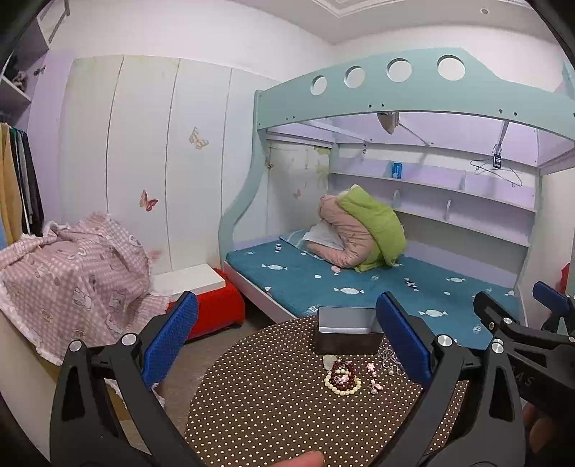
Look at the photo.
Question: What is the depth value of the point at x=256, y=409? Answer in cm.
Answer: 28.2 centimeters

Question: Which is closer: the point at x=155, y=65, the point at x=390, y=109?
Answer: the point at x=390, y=109

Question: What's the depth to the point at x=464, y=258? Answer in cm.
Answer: 128.2 centimeters

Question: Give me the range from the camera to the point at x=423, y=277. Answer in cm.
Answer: 130.3 centimeters

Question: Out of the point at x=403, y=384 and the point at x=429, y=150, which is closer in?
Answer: the point at x=403, y=384

